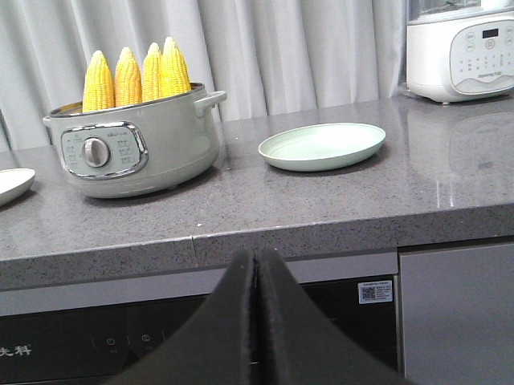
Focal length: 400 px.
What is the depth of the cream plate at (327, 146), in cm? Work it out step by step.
True size ≈ 18.8 cm
Edge pixels: (260, 153), (383, 141)
Size in pixels = sqrt((383 - 260)^2 + (153 - 141)^2) = 124 px
Depth = focal length * true size / size in pixels = 400 * 18.8 / 124 = 60.6 cm
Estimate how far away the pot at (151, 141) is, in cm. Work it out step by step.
True size ≈ 22.6 cm
Edge pixels: (59, 156), (215, 131)
Size in pixels = sqrt((215 - 59)^2 + (156 - 131)^2) = 158 px
Depth = focal length * true size / size in pixels = 400 * 22.6 / 158 = 57.2 cm
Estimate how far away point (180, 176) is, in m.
0.576
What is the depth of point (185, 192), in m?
0.579
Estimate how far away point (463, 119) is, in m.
0.712
